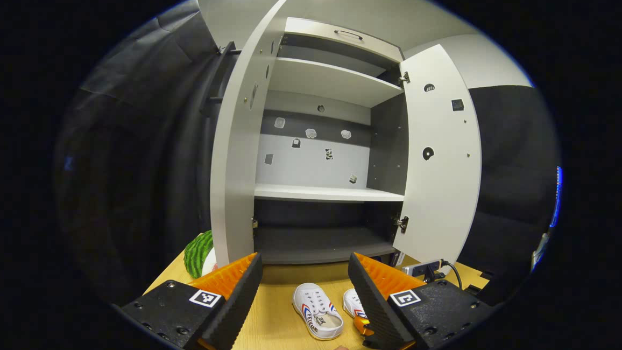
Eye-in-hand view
**The spot at [405, 97] or the cabinet at [332, 196], farther from camera?**
The spot at [405, 97].

**Camera-to-spot at [278, 268] range? Use millimeters. Roughly is fine.**
469 mm.

**Compute the depth of the spot at [161, 204] in camera coordinates. Use millimeters. Roughly is fine.**
500 mm.

**Can you tell me whether the spot at [199, 197] or the spot at [170, 139] is closer to the camera?**
The spot at [170, 139].

